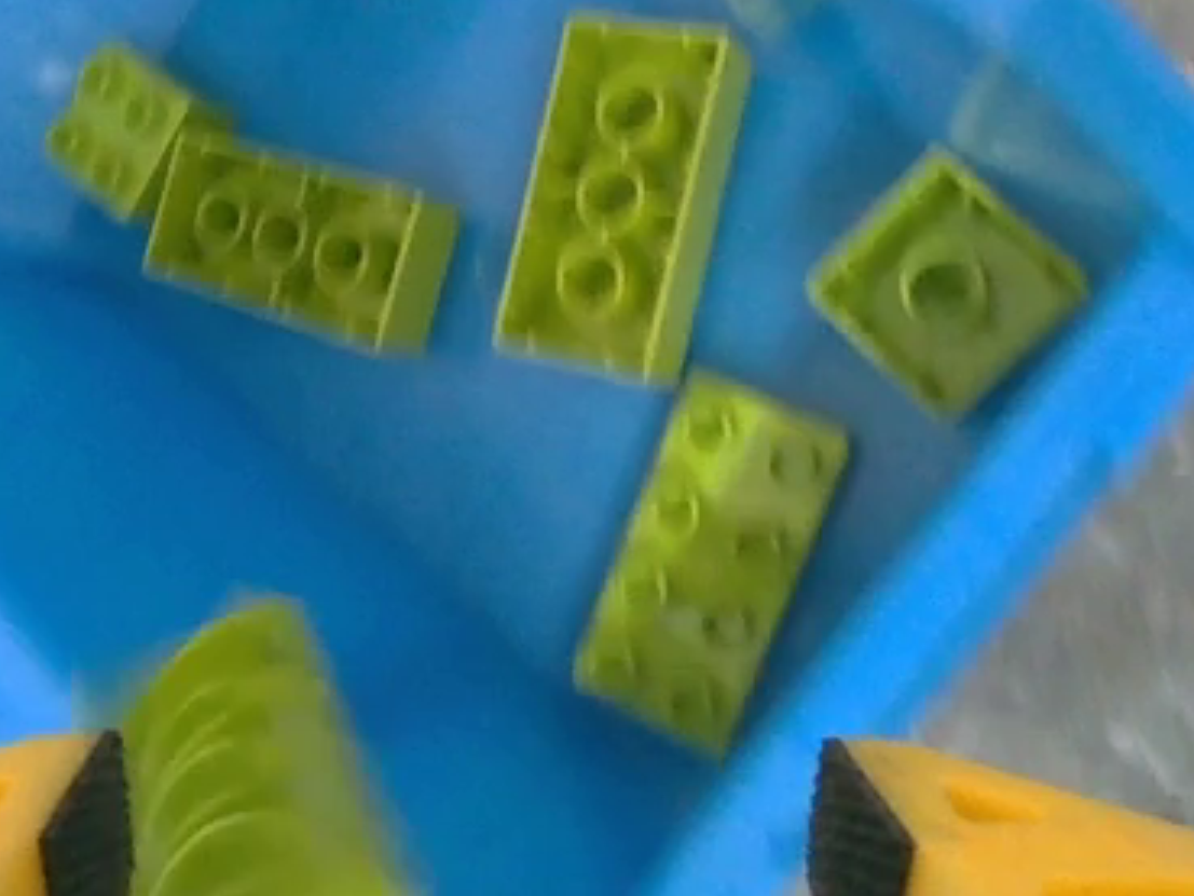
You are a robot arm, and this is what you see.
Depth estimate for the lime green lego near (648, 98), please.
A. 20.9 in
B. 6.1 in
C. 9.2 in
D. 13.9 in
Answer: C. 9.2 in
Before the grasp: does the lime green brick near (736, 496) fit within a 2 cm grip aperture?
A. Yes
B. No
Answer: B. No
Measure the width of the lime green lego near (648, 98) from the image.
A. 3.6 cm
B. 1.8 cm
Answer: A. 3.6 cm
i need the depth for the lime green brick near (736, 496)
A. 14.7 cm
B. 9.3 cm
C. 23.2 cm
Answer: C. 23.2 cm
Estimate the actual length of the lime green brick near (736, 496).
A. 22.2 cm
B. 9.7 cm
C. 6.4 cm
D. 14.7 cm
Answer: C. 6.4 cm
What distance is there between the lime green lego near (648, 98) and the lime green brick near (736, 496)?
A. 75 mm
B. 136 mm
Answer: A. 75 mm
